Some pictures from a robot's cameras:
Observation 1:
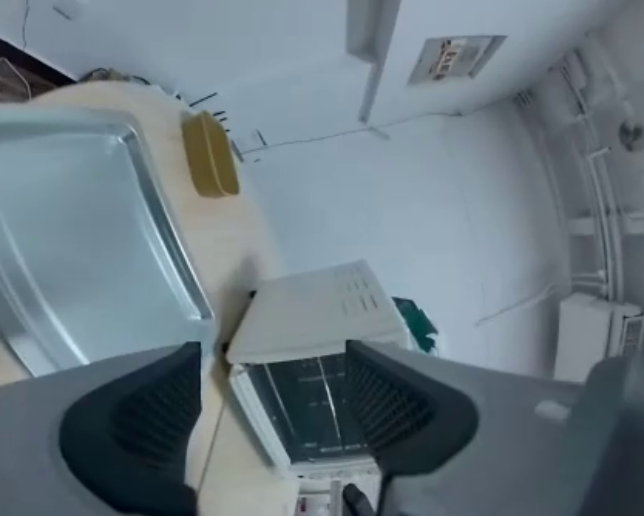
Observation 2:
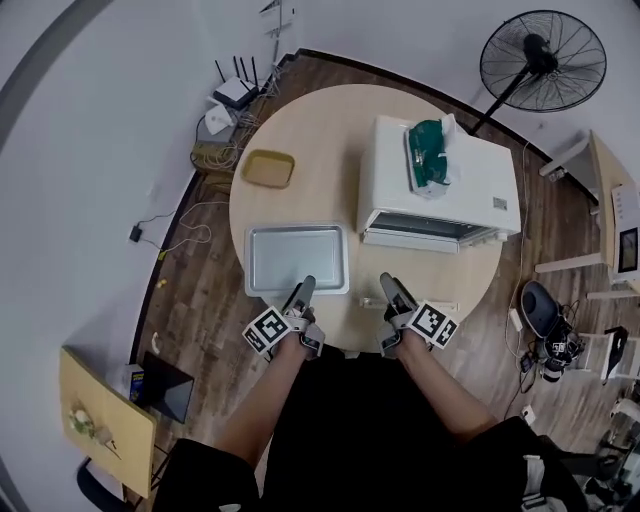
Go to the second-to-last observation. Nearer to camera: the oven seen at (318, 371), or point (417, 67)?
The oven seen at (318, 371)
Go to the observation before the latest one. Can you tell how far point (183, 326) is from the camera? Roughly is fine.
262 mm
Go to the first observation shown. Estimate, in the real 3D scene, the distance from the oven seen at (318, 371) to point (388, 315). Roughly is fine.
410 mm
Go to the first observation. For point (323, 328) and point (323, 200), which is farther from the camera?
Point (323, 200)
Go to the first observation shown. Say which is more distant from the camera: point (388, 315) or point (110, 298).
Point (388, 315)
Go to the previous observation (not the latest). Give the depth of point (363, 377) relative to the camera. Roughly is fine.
87 mm
